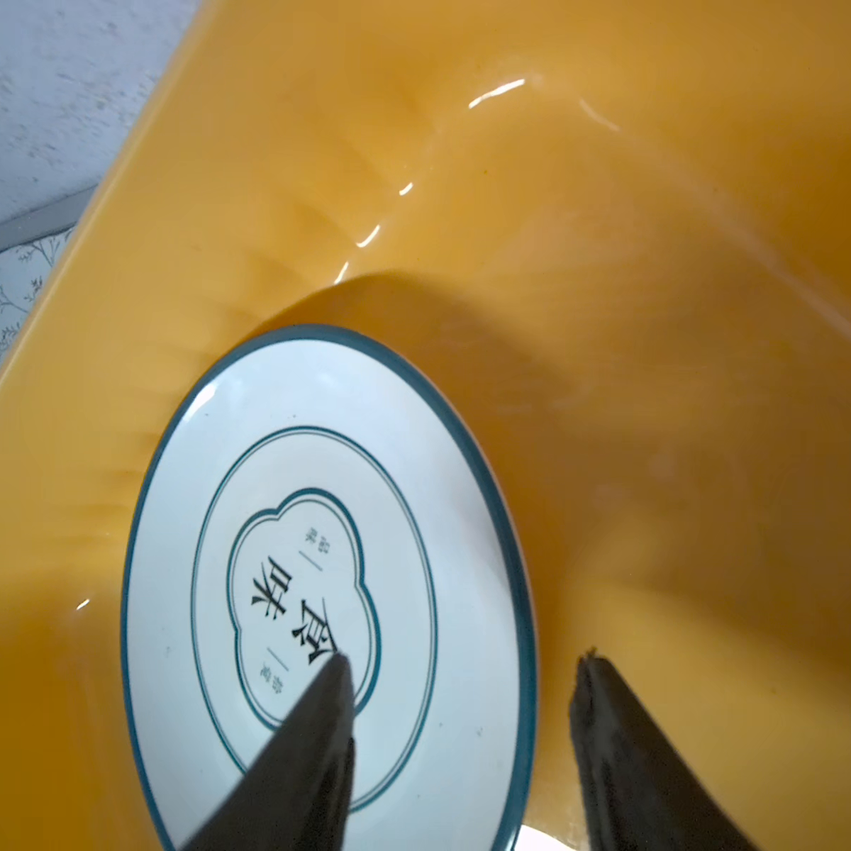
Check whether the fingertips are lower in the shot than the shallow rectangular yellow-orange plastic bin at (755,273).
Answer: yes
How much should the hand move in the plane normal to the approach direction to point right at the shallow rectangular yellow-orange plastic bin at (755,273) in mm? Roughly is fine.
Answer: right by 66 millimeters; up by 66 millimeters
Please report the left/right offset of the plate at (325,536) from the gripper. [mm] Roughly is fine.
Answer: left by 45 millimeters
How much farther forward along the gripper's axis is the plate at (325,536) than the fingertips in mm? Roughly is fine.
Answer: 59 millimeters
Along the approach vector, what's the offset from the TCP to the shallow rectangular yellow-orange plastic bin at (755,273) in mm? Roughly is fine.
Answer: 47 millimeters
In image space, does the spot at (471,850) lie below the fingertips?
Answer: yes
